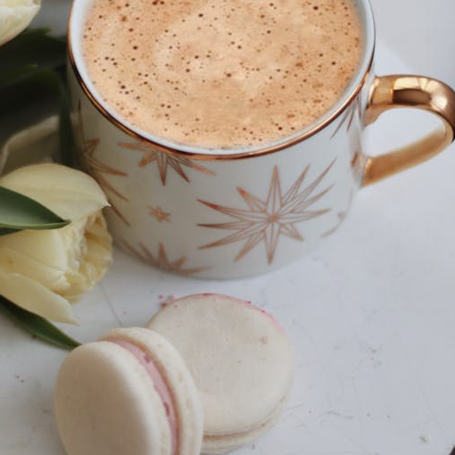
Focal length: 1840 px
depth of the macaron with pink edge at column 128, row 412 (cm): 49.1
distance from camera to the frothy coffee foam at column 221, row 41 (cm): 54.0
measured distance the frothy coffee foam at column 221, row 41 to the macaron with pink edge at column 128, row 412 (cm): 11.8
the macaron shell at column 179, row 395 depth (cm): 49.5
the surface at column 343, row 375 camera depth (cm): 53.5
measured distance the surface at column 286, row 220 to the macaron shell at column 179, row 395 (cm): 7.2
